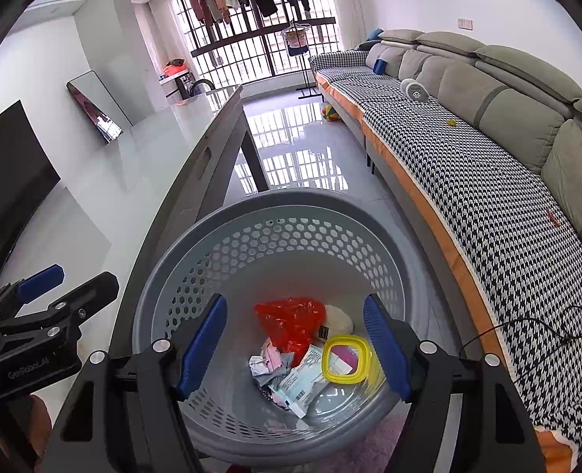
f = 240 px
true distance the spot at [490, 237] to the spot at [155, 345] = 0.627 m
further back: the spot at [130, 97] or the spot at [92, 275] = The spot at [130, 97]
straight-line distance the spot at [125, 87] to the spot at [414, 107] = 2.399 m
the spot at [125, 87] vs the spot at [155, 345] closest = The spot at [155, 345]
the spot at [490, 237] observed depth = 0.418 m
distance camera to the spot at [414, 107] = 0.958 m
